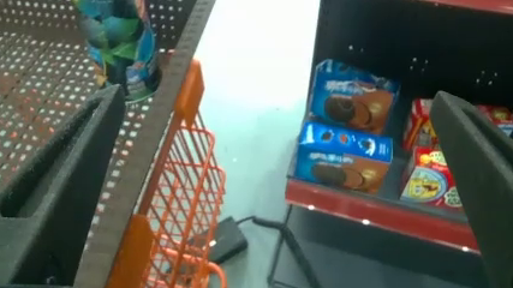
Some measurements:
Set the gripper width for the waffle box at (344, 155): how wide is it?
~13.8 cm
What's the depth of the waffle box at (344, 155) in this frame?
~59.5 cm
